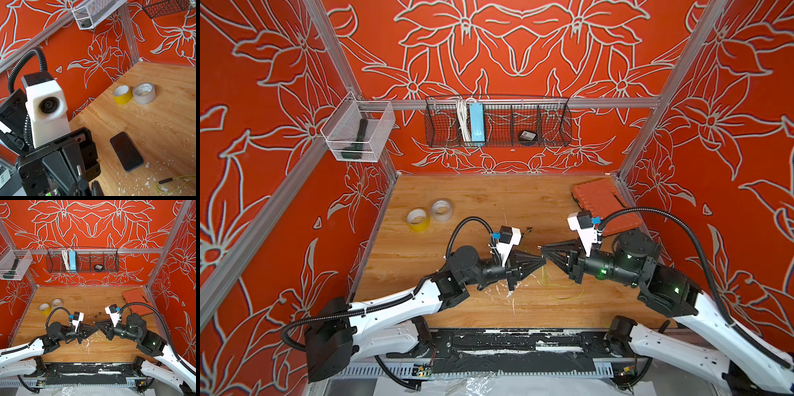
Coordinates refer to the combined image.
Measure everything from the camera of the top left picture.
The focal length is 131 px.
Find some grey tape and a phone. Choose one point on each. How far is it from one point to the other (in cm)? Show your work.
Grey tape: at (145, 97), depth ≈ 58.1 cm
Phone: at (126, 151), depth ≈ 48.2 cm
Difference in the image plane ≈ 23.1 cm
Depth difference = 58.1 − 48.2 = 9.9 cm
Total distance = √(difference in the image plane² + depth difference²) = √(23.1² + 9.9²) = 25.1 cm
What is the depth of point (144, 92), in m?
0.646
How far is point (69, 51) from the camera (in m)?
0.705
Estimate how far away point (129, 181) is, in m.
0.414
